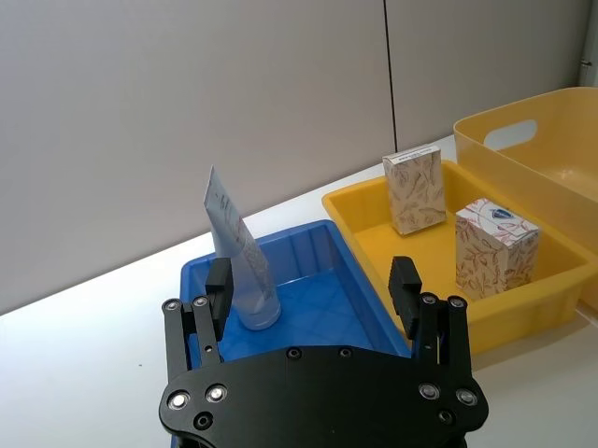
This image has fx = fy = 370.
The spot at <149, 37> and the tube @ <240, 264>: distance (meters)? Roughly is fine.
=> Around 0.27 m.
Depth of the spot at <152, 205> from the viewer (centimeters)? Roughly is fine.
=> Around 47 cm.
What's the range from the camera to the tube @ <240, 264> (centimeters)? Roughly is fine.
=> Around 29 cm.
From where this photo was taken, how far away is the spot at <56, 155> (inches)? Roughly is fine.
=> Around 16 in.
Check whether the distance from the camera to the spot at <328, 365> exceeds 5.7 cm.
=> Yep.
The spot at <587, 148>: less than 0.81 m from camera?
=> Yep.
